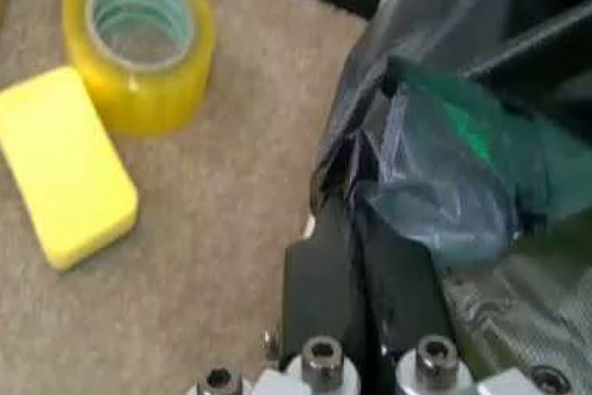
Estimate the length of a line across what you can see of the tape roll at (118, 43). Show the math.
True span ≈ 11.7 cm
Edges: (66, 43), (214, 43)
Apparent span = 214 − 66 = 148 px
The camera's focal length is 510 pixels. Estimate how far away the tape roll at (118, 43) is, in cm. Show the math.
Depth = focal length × true span ÷ apparent span = 510 × 11.7 ÷ 148 = 40.3 cm
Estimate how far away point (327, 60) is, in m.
0.520
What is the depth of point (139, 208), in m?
0.400
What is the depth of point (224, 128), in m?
0.453
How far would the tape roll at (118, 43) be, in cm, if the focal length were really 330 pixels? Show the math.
Depth = focal length × true span ÷ apparent span = 330 × 11.7 ÷ 148 = 26.1 cm
